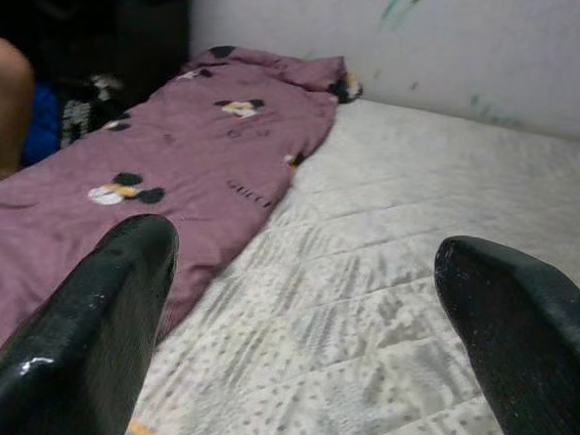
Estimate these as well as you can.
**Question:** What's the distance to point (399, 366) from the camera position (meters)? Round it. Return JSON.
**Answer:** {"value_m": 0.51}

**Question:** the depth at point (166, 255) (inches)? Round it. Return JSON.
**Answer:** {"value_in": 4}

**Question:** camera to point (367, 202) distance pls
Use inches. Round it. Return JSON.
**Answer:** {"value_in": 32}

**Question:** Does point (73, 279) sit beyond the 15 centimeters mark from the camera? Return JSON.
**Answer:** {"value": false}

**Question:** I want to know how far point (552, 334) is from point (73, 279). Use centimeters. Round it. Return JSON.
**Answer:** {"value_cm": 8}

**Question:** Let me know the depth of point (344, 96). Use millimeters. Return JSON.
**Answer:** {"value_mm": 1263}

